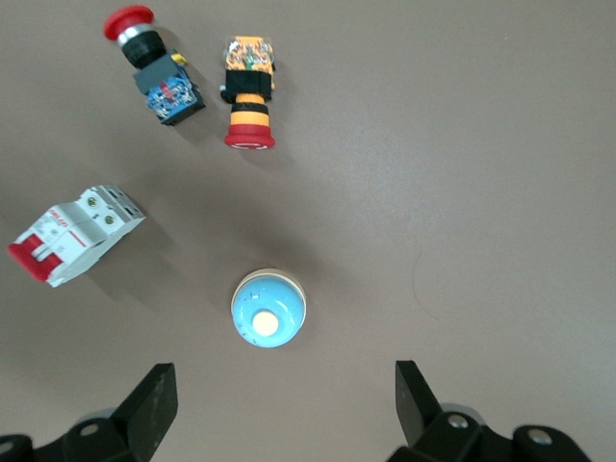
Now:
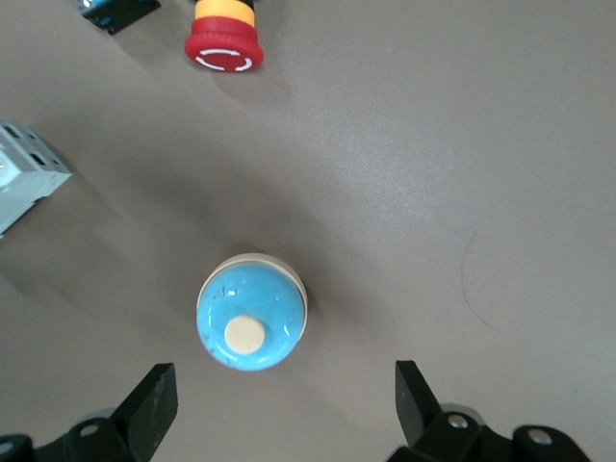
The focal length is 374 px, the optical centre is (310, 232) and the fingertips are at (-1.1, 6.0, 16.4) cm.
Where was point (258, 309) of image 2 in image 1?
[273, 306]
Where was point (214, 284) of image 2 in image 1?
[244, 290]
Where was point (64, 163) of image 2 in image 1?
[140, 210]
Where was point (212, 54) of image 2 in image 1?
[242, 145]
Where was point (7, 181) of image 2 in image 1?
[116, 229]
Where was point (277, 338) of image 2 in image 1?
[286, 325]
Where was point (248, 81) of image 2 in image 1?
[264, 154]
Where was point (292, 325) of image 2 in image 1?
[296, 317]
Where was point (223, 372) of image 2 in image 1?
[251, 348]
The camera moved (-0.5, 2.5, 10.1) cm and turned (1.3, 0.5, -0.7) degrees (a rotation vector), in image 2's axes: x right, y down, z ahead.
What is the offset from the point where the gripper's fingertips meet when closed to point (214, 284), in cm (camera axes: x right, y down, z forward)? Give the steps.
In image 1: (244, 290)
Lens distortion: small
Corrected for the turn = (244, 290) rotated by (-1.3, -0.5, 0.7) degrees = (240, 298)
Parallax in x = 240 − 214 = 26 px
Pixels from centre = 240 − 310 = -70 px
Depth = (focal length × move right − pixels from centre × move ahead) / parallax = (374 × (-0.5) − (-70) × 10.1) / 26 = (-187 − (-707)) / 26 = 520 / 26 = 20.0 cm
Right of the camera = (x − centre x) × depth / focal length = (214 − 310) × 20.0 / 374 = -5.1 cm
Down from the camera = (y − centre y) × depth / focal length = (284 − 232) × 20.0 / 374 = 2.8 cm
Offset = (right, down, depth) − fingertips = (-5.1, 2.8, 20.0) − (-1.1, 6.0, 16.4) = (-4.0, -3.2, 3.6) cm
Is that point where the fingertips would close? no
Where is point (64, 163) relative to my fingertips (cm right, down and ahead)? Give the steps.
In image 1: (140, 210)
Lens distortion: small
Corrected for the turn = (140, 210) rotated by (-1.3, -0.5, 0.7) degrees = (136, 216)
Parallax in x = 136 − 64 = 72 px
Pixels from centre = 136 − 310 = -174 px
Depth = (focal length × move right − pixels from centre × move ahead) / parallax = (374 × (-0.5) − (-174) × 10.1) / 72 = (-187 − (-1757.4)) / 72 = 1570.4 / 72 = 21.8 cm
Right of the camera ≈ -14.5 cm
Down from the camera ≈ -4.1 cm
Offset = (right, down, depth) − fingertips = (-14.5, -4.1, 21.8) − (-1.1, 6.0, 16.4) = (-13.4, -10.1, 5.4) cm
Is that point where the fingertips would close? no
